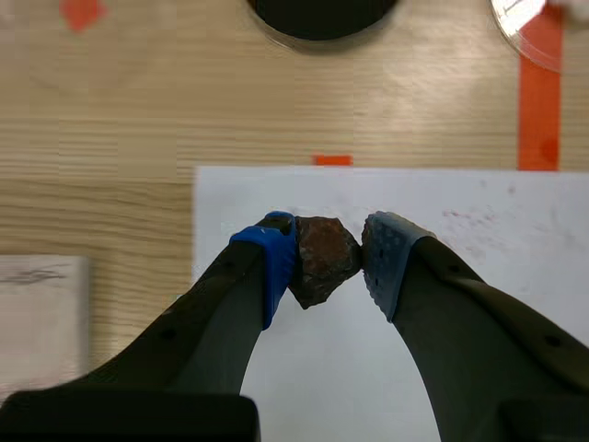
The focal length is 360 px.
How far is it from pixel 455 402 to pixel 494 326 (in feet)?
0.09

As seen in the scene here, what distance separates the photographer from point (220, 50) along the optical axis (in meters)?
0.19

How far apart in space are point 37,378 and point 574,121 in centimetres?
29.6

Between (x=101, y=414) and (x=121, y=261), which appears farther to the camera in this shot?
(x=121, y=261)

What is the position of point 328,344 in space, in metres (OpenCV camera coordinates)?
(0.015, 0.060, 0.184)

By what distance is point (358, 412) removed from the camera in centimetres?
18.3

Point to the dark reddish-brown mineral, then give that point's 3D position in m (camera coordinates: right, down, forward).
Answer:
(319, 267), at (0.008, 0.014, 0.125)

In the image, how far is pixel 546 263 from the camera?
0.585ft

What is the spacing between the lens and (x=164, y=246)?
188 mm

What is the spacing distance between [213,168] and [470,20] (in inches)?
5.94

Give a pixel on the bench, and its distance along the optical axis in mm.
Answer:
(139,121), 189 mm

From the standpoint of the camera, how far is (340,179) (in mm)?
184

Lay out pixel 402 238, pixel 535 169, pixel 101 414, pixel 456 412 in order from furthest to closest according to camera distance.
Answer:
pixel 535 169
pixel 402 238
pixel 456 412
pixel 101 414

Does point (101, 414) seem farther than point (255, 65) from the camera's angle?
No

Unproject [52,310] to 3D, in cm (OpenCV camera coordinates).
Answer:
(-12.2, 4.1, 17.8)

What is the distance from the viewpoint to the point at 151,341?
7.4 cm

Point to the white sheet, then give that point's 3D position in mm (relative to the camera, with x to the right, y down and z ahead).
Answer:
(479, 197), at (91, -15, 180)

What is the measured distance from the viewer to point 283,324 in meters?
0.18

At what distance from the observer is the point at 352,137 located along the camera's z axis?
18.4cm

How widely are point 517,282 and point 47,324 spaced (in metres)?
0.23
